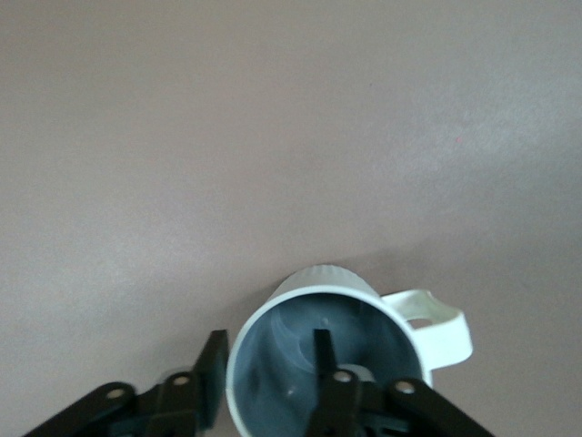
From the viewpoint of this photo, the spot at pixel (341, 167) is 23.5 cm away.
The distance between the lens and the spot at pixel (518, 327) is 22.3 cm.
Of the spot at pixel (221, 367) and the spot at pixel (337, 83), the more distant from the viewpoint is the spot at pixel (337, 83).
The 3D distance between the spot at pixel (341, 167) and the spot at pixel (475, 28) comes to 12.4 cm.
